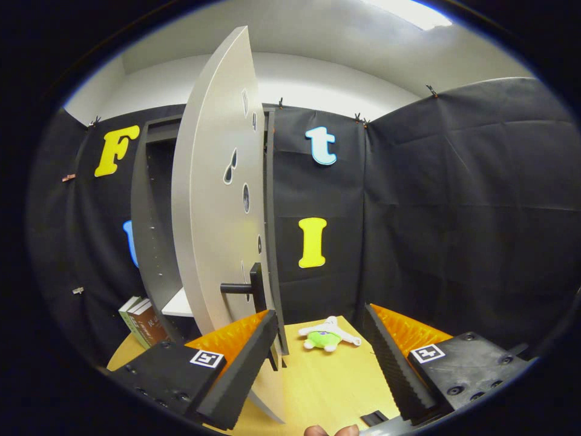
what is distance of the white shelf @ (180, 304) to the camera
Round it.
0.51 m

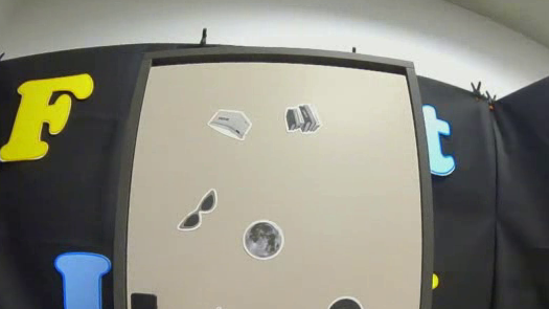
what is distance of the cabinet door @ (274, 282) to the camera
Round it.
0.35 m

